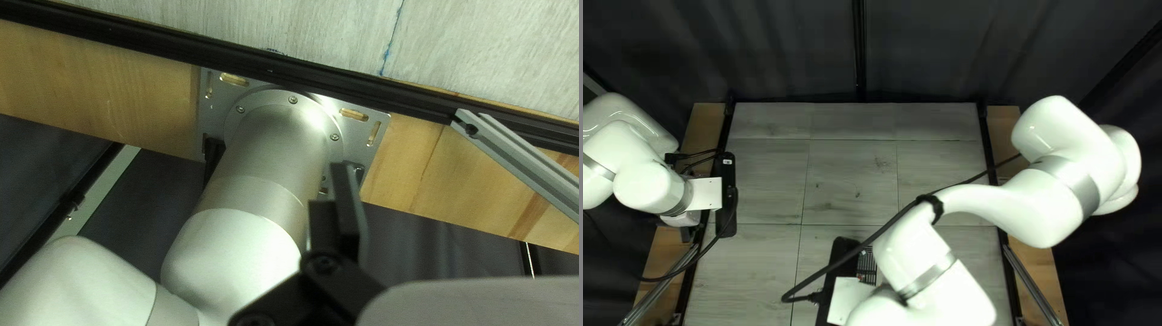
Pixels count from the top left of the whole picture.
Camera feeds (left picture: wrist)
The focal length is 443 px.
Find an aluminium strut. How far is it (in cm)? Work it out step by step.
Pixel: (529, 167)
Opposite edges: (520, 180), (541, 152)
Apparent size = √((541 − 520)² + (180 − 152)²) = 35 px
Real size ≈ 2.8 cm
Depth = focal length × real size / apparent size = 443 × 2.8 / 35 = 35.4 cm
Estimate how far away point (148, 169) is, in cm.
77.6
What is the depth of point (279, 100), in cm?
40.9
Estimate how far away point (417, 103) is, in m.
0.391
